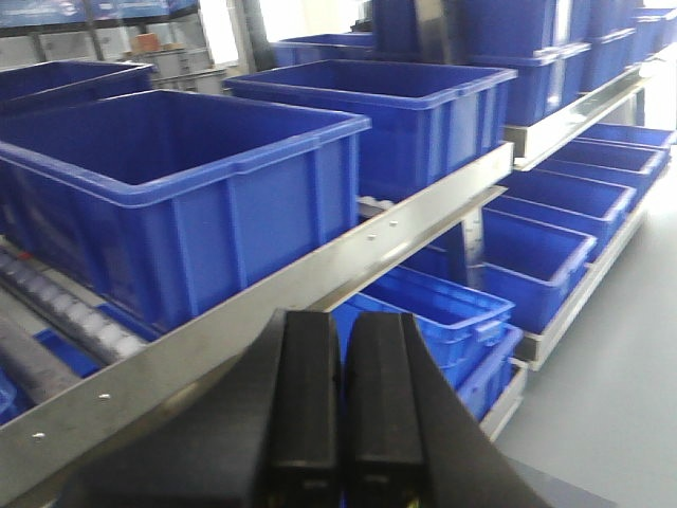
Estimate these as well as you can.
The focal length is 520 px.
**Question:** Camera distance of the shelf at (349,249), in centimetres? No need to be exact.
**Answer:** 72 cm from the camera.

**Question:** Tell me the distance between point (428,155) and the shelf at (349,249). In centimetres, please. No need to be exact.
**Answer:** About 24 cm, straight-line.

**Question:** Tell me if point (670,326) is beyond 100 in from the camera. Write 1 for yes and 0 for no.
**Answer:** 0

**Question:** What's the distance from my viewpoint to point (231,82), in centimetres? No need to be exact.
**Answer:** Approximately 102 cm.

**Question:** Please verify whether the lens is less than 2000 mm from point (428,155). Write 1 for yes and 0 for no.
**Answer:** 1

